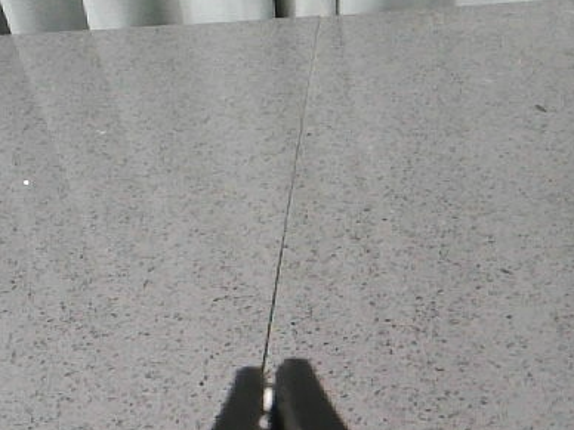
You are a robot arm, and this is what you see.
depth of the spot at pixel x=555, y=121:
502 mm
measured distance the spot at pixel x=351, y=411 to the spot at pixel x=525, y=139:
247 mm
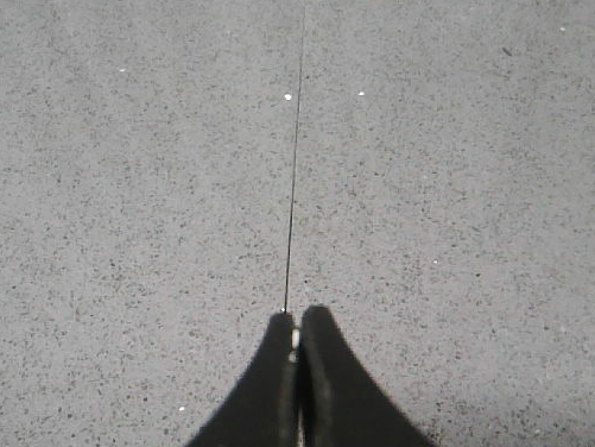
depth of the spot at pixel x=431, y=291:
368 mm
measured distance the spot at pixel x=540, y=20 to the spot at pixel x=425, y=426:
350 mm
